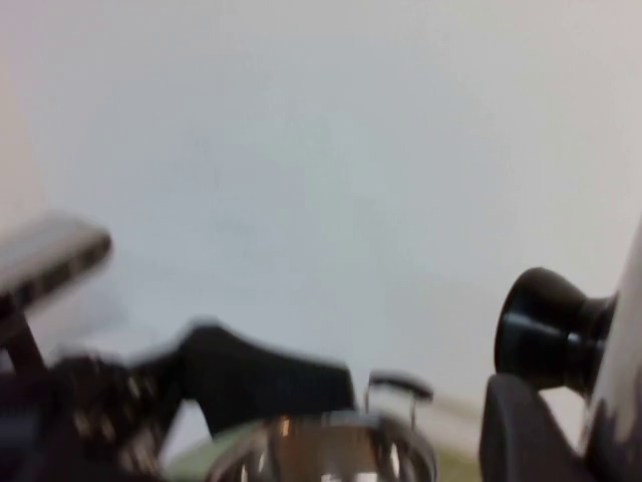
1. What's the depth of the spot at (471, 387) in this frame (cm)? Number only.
67
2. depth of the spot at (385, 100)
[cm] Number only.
57
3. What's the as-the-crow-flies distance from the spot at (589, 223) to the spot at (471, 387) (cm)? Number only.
24
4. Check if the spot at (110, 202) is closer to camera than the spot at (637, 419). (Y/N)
N.
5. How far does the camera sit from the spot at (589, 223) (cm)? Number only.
52
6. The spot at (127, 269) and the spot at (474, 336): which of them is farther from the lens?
spot at (127, 269)
